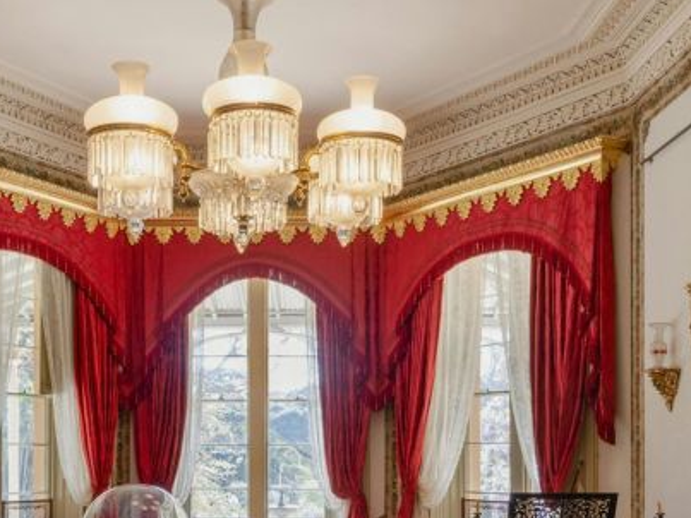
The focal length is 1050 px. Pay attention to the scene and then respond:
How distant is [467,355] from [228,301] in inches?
97.5

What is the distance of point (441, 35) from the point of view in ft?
25.7

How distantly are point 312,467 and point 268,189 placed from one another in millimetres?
5796

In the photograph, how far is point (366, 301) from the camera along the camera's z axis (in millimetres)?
9979

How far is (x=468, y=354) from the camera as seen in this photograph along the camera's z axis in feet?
30.5

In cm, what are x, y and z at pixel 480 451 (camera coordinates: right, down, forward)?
(121, 173, 947)

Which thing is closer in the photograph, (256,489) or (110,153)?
(110,153)

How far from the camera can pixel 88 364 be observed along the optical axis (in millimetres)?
9252

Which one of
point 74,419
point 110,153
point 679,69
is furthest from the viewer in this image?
point 74,419

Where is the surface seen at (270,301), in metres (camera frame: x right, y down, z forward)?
(-0.75, 0.42, 10.35)

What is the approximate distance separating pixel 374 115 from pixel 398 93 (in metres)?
4.08

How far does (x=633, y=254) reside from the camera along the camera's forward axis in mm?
7662

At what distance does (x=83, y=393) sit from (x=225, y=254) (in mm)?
1888

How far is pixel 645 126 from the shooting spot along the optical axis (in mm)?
7681

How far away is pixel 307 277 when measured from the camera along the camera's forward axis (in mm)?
10024

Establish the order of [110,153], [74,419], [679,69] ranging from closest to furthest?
[110,153]
[679,69]
[74,419]

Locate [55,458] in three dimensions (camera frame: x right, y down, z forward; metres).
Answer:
(-2.63, 1.81, 9.26)

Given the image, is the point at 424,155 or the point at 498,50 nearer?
the point at 498,50

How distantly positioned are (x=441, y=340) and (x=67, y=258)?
3403 mm

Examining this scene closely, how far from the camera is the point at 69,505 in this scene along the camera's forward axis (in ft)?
30.2

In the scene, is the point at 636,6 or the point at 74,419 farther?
the point at 74,419

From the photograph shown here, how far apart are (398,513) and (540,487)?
5.83 ft

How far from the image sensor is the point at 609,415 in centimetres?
772
